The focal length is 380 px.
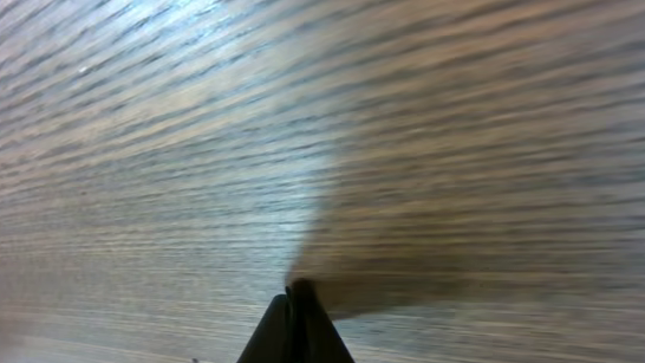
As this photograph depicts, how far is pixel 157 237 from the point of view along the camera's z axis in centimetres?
10.1

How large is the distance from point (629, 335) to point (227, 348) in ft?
0.345

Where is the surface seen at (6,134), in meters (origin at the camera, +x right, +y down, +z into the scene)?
(-0.084, -0.012, 0.095)

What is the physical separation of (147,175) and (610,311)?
0.097 m

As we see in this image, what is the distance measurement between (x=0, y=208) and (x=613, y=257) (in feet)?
0.535

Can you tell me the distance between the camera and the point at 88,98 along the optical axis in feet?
0.259

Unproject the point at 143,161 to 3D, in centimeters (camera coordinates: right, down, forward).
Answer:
(-4.1, -0.5, 8.5)

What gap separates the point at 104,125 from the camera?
82 millimetres

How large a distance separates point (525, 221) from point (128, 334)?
0.145 m

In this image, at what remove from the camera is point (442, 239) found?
7.3 centimetres

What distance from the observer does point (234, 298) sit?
4.19 inches

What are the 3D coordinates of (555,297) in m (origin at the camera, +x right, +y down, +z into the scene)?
(0.043, 0.021, 0.073)

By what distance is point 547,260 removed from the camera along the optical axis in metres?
0.069

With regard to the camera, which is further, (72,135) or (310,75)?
(72,135)

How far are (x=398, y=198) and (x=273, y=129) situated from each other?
0.085 feet

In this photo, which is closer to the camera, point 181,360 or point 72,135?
point 72,135

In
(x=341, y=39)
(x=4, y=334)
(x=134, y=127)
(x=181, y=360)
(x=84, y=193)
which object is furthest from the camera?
(x=4, y=334)

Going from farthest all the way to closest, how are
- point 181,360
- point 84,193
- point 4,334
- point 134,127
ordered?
point 4,334
point 181,360
point 84,193
point 134,127

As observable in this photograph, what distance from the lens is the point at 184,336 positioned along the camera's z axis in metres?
0.130

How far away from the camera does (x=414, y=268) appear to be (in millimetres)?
79

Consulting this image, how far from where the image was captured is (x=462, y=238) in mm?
71

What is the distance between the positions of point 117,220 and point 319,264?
0.058 meters

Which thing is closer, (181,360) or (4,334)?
(181,360)
